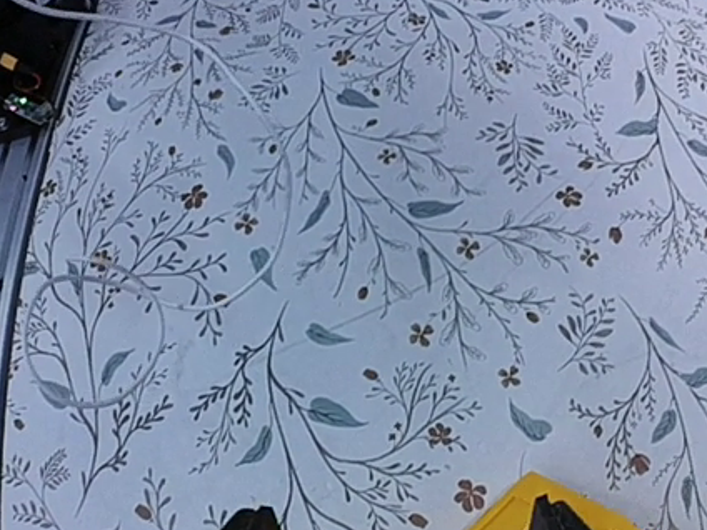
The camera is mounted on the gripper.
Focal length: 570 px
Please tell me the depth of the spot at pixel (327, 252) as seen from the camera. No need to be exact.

approx. 35 centimeters

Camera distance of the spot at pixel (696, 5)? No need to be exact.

approx. 44 centimeters

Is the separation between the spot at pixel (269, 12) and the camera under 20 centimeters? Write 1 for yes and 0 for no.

0

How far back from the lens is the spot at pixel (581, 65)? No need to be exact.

approx. 41 centimeters

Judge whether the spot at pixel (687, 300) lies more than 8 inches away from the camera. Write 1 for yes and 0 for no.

1

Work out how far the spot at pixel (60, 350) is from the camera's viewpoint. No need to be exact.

approx. 33 centimeters

